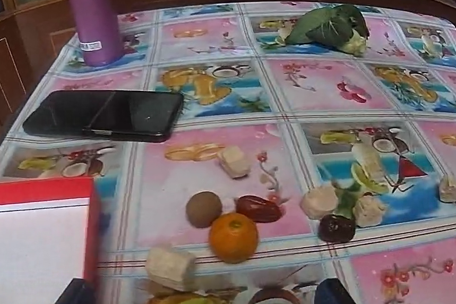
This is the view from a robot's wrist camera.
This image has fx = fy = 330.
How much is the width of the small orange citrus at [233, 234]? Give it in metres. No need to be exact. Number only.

0.03

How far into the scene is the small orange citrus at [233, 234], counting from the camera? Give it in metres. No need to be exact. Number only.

0.19

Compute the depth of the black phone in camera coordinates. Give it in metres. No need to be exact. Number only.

0.31

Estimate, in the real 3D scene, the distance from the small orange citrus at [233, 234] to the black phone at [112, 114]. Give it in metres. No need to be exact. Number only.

0.19

